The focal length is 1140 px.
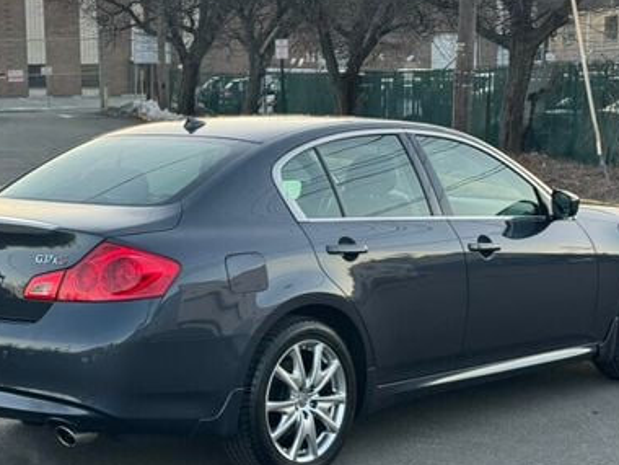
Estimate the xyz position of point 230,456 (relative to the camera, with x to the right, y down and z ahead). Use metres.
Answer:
(-0.34, 0.98, 4.96)

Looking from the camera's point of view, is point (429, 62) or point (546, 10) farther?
point (429, 62)

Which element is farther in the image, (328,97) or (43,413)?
(328,97)

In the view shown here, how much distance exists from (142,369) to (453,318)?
72.2 inches

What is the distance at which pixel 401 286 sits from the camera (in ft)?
17.8

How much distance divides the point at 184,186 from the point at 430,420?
2.02m

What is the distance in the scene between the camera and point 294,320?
500 cm

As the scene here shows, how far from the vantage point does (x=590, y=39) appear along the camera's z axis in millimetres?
52755

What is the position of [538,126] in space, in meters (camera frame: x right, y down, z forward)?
(4.38, -2.02, 22.29)

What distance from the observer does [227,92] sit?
42886 mm

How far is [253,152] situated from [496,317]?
63.3 inches

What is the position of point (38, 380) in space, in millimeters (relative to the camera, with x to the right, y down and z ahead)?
(-1080, 590, 4489)

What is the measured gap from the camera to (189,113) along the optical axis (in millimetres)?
41095

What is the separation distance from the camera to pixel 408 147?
5875 millimetres

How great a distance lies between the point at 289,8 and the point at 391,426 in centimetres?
2676

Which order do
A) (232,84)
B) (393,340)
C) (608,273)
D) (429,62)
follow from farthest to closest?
(429,62) → (232,84) → (608,273) → (393,340)

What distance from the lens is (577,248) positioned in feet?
21.1

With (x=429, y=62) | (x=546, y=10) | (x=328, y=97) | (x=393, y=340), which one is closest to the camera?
(x=393, y=340)

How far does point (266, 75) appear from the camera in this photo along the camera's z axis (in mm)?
37675

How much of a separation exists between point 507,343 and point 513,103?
1630 centimetres

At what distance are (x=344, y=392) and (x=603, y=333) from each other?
2119 mm

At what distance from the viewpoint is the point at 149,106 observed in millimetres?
42809

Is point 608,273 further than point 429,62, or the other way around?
point 429,62
